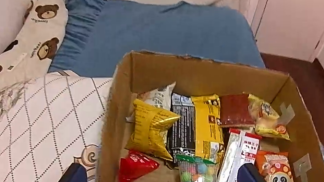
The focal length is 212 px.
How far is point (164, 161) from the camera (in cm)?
32.8
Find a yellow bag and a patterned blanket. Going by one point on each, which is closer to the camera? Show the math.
Yellow bag: at (153, 130), depth: about 29.9 cm
Patterned blanket: at (29, 134), depth: about 35.1 cm
Comparison: 29.9 < 35.1
Answer: yellow bag
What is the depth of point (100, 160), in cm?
22.0
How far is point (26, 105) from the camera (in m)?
0.384
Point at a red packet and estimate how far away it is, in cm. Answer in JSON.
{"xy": [134, 170], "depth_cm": 28.6}
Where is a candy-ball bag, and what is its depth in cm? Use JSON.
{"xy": [197, 178], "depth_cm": 28.7}
